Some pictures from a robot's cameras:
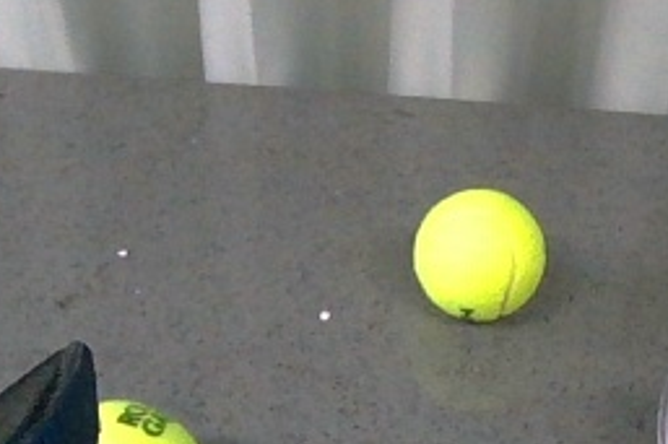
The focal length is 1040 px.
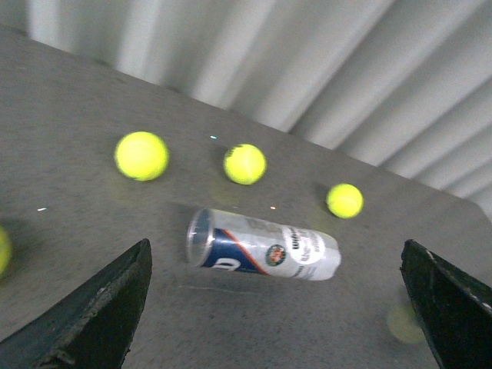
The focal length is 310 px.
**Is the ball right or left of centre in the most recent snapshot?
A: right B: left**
B

